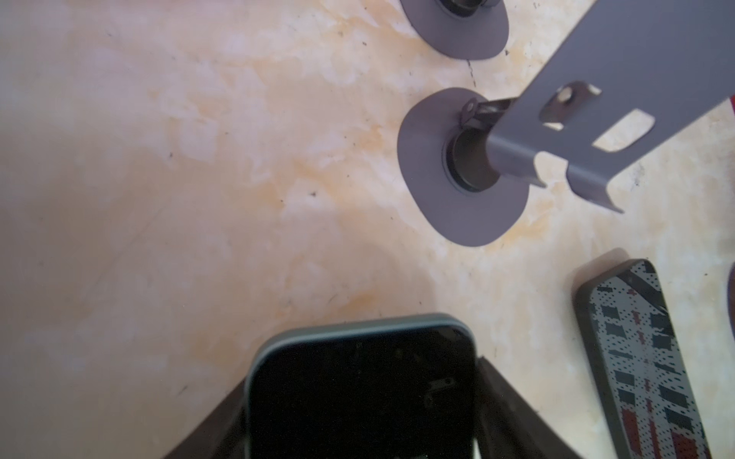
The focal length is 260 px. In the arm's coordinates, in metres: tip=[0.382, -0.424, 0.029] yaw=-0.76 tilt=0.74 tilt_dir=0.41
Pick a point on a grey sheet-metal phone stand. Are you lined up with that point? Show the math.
Grey sheet-metal phone stand: at (463, 27)
Going straight down, the gripper lands at: (356, 363)
Error right in the picture ~ 0.063 m
Error up in the picture ~ 0.175 m
Picture right, in the arm's axes = (cos(yaw), sin(yaw)) = (cos(-0.76), sin(-0.76)) = (0.725, -0.689)
Picture up, in the arm's axes = (-sin(yaw), cos(yaw)) = (0.689, 0.725)
Move = error right * picture right + error up * picture up = 0.063 * (0.725, -0.689) + 0.175 * (0.689, 0.725) = (0.166, 0.083) m
New position = tip + move = (0.382, -0.424) + (0.166, 0.083) = (0.548, -0.341) m
Length of the move = sqrt(0.166**2 + 0.083**2) = 0.186 m
Lined up (within 0.02 m)? 0.186 >= 0.02, so no
